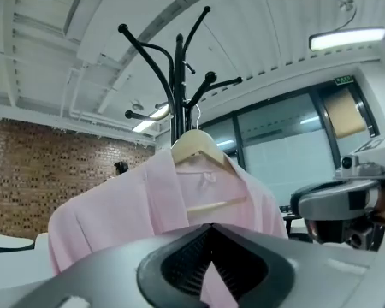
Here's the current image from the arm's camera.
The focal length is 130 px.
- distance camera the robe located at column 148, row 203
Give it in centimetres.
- Around 15.7 centimetres.
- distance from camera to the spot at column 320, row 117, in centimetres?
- 152.1 centimetres or so.
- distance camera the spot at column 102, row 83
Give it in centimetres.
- About 180.3 centimetres.
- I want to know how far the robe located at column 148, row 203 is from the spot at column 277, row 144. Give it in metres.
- Around 2.387 metres, point to point.
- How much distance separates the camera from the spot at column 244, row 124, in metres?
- I'd estimate 2.489 metres.
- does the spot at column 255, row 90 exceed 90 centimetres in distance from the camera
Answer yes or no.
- Yes
